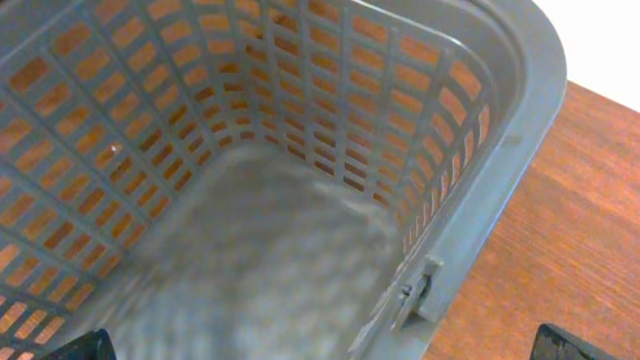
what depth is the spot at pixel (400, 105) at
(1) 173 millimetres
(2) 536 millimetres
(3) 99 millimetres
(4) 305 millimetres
4
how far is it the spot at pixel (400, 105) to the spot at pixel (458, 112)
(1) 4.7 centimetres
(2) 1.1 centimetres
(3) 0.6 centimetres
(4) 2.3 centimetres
1
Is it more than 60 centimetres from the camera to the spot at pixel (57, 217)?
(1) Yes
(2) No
2
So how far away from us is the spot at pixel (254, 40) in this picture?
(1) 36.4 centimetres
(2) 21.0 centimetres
1
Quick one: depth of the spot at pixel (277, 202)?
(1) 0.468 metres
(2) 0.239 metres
1
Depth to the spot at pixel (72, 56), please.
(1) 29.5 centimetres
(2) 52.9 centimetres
1
